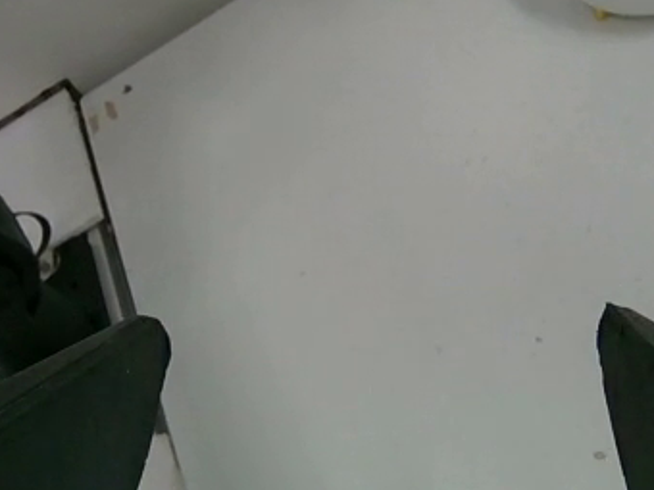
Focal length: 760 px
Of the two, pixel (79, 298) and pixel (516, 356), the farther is pixel (79, 298).
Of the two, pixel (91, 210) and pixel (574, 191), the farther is pixel (91, 210).
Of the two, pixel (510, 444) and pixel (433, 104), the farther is pixel (433, 104).
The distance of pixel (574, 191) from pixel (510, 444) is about 0.158 m.
